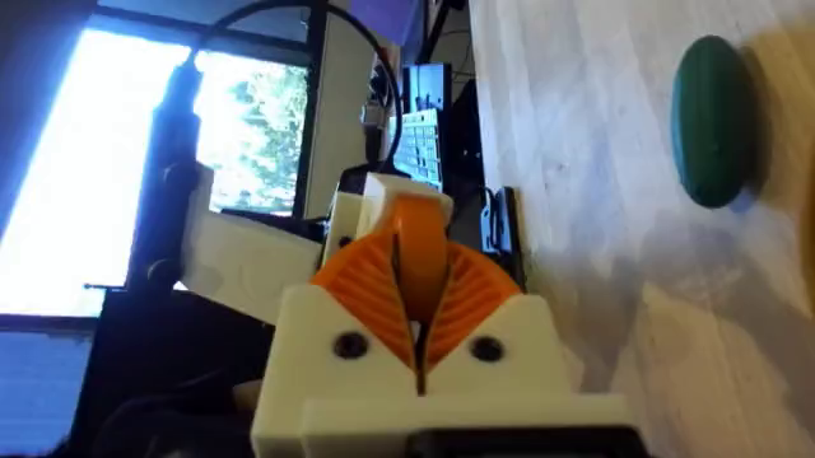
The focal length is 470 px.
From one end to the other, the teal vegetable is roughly 8.7 centimetres.
